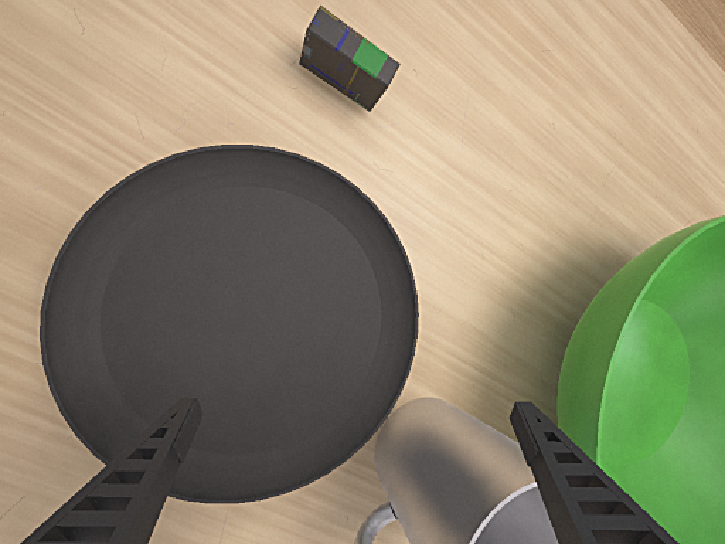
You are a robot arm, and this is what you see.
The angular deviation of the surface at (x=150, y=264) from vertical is 90°.
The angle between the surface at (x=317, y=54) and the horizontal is 90°.
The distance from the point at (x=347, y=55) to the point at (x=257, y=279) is 0.13 m.
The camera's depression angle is 74°.
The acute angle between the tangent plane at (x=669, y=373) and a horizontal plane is 0°.
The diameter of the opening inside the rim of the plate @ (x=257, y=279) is 0.19 m.
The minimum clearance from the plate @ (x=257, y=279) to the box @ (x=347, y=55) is 0.05 m.
